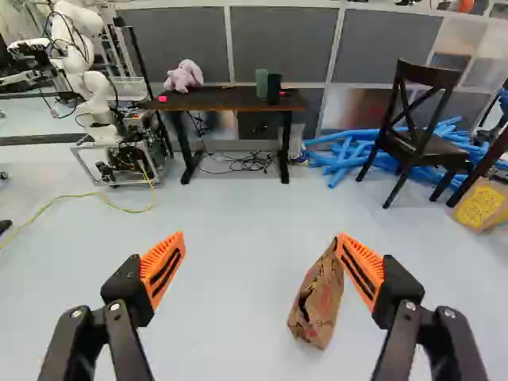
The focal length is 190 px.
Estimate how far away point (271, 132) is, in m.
2.07
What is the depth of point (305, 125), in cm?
201.8
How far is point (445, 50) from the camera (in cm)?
155.9
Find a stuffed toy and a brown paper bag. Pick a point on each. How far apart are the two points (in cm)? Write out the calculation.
Stuffed toy: at (187, 75), depth ≈ 150.2 cm
Brown paper bag: at (302, 323), depth ≈ 67.2 cm
Offset in the image plane ≈ 162.7 cm
Depth offset = 150.2 − 67.2 = 83.0 cm
Straight-line distance = √(offset in the image plane² + depth offset²) = √(162.7² + 83.0²) = 182.6 cm
